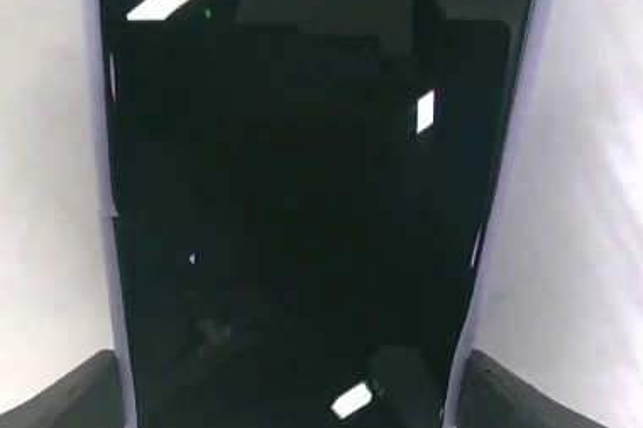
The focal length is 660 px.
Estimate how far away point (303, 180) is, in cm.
11.5
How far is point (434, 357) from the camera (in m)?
0.13
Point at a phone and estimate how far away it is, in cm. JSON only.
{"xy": [315, 49], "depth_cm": 10.5}
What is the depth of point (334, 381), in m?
0.13
